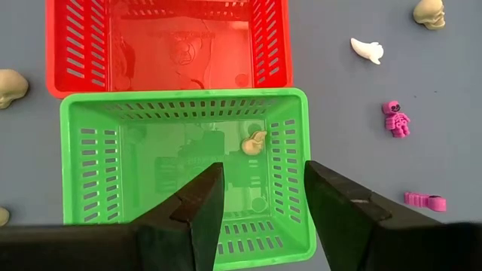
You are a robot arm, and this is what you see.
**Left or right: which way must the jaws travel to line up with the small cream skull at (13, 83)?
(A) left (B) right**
A

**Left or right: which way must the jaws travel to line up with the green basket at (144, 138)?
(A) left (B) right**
A

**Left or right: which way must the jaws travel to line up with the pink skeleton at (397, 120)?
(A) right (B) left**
A

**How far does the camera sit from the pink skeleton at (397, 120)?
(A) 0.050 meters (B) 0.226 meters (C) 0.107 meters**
B

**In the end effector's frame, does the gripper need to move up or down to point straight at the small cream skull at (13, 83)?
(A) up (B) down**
A

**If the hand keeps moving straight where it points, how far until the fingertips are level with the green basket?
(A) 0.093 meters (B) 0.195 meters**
A

